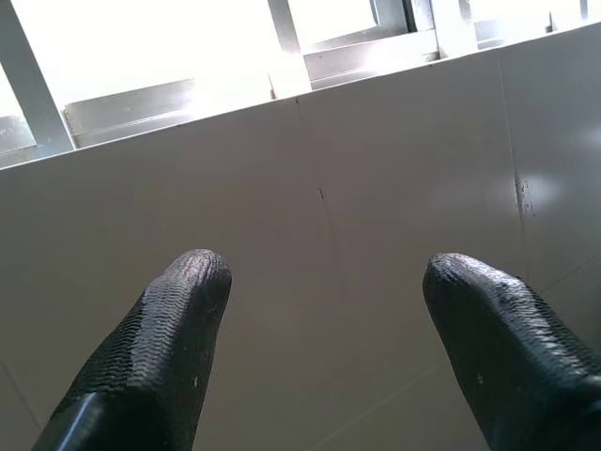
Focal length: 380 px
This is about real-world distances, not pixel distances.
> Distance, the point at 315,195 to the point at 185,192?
8.6 cm
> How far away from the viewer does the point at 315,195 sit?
26.0 cm
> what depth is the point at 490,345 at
7.0 cm
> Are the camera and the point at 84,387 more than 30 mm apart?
Yep
